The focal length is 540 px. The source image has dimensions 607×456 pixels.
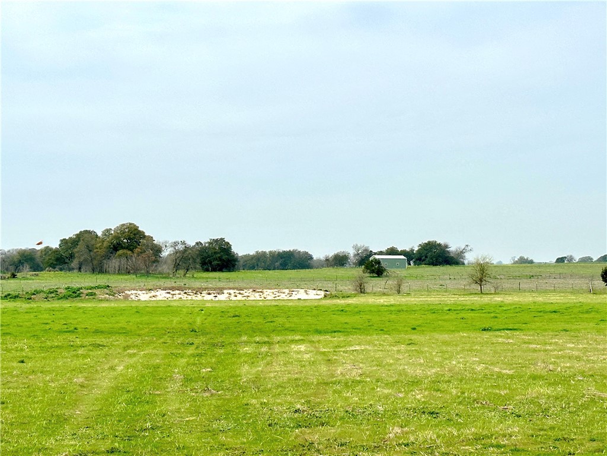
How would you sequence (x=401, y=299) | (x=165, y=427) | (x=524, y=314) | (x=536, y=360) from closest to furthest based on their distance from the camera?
(x=165, y=427)
(x=536, y=360)
(x=524, y=314)
(x=401, y=299)

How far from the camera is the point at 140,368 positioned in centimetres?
1919

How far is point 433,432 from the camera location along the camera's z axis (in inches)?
444

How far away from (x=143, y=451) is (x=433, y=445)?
5.63m

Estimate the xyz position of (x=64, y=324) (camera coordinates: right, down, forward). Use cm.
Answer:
(-1466, 591, 3306)

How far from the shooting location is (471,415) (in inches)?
494

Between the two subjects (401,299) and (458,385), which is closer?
(458,385)

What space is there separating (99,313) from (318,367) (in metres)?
26.0

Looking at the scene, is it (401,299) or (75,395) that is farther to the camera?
(401,299)

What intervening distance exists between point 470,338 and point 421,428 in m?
16.6

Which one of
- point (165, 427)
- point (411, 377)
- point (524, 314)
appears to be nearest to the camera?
point (165, 427)

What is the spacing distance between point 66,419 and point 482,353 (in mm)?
15809

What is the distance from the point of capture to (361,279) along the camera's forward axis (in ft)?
220

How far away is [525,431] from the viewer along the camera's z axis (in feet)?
36.9

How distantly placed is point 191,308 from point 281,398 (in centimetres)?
3201

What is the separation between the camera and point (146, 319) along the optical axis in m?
36.5

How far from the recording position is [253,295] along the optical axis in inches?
2667

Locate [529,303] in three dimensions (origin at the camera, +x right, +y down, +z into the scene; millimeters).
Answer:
(19240, 6447, 46000)

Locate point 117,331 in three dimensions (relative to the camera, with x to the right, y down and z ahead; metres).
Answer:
(-10.61, 5.89, 30.69)

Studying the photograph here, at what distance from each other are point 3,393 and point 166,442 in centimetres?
717

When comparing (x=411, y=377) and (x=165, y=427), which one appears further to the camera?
(x=411, y=377)

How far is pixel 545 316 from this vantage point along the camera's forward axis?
36.9 metres

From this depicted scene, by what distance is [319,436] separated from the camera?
11.2 m
